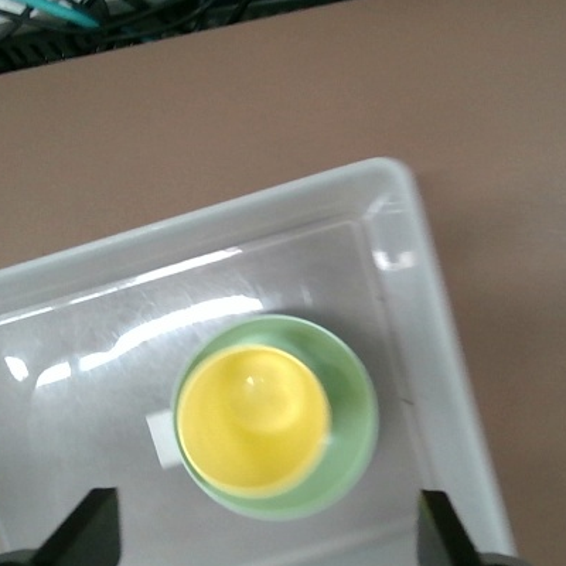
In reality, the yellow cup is 7.8cm wide.
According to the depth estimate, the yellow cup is 30.0cm from the camera.
